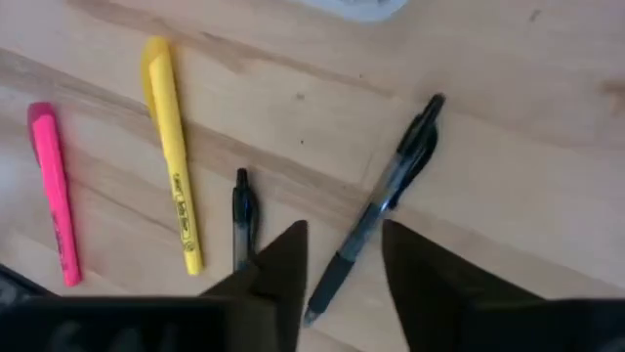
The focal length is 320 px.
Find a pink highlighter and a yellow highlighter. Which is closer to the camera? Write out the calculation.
Pink highlighter: pixel (54, 197), depth ≈ 21.8 cm
Yellow highlighter: pixel (174, 166), depth ≈ 17.7 cm
Depths: 17.7 < 21.8
Closer: yellow highlighter
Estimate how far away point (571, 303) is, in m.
0.036
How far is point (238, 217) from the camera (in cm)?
17.7
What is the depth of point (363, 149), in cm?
14.9
